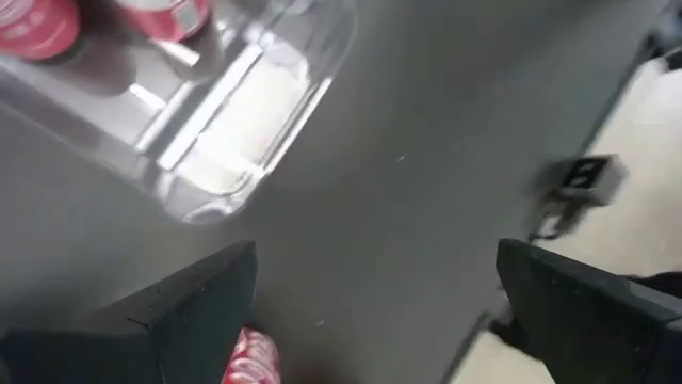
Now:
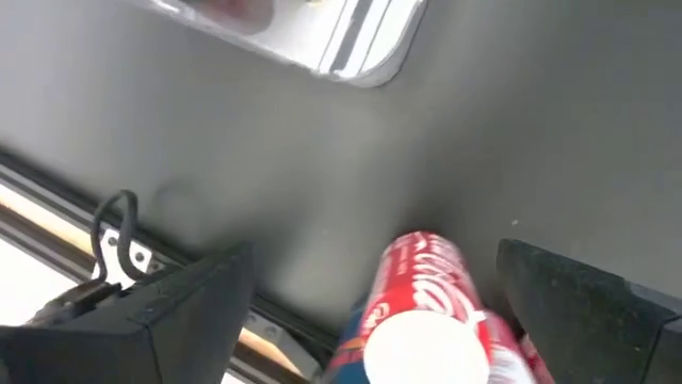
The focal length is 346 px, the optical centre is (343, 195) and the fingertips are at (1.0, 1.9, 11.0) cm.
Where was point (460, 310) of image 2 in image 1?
out of view
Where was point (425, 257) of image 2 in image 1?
[243, 363]
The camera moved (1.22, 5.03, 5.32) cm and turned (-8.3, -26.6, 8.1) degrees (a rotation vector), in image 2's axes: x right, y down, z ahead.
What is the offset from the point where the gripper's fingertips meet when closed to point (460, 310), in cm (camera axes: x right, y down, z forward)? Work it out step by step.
Same point in image 1: out of view, so can't triangulate
Depth: about 15.6 cm
Right of the camera = (x - centre x) * depth / focal length = (460 - 343) * 15.6 / 346 = 5.3 cm
Down from the camera = (y - centre y) * depth / focal length = (310 - 195) * 15.6 / 346 = 5.2 cm
Offset = (right, down, depth) - fingertips = (5.3, 5.2, 15.6) - (1.0, 1.9, 11.0) = (4.3, 3.3, 4.6) cm
If I closed now, would that point be between the fingertips? no
